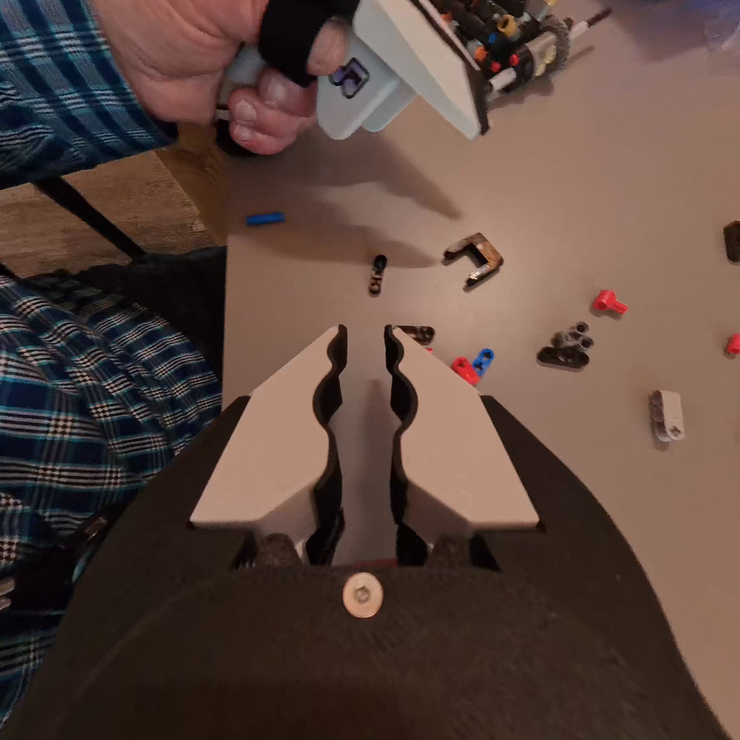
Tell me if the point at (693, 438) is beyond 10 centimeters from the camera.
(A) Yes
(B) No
A
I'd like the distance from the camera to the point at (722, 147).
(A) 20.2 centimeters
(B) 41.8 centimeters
A
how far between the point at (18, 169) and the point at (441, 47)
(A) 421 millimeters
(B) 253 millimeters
B
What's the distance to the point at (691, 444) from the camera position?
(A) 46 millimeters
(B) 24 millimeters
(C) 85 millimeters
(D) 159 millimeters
D
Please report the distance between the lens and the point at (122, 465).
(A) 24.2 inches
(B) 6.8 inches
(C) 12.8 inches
B
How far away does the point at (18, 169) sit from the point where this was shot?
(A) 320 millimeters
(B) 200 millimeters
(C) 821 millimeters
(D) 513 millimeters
B
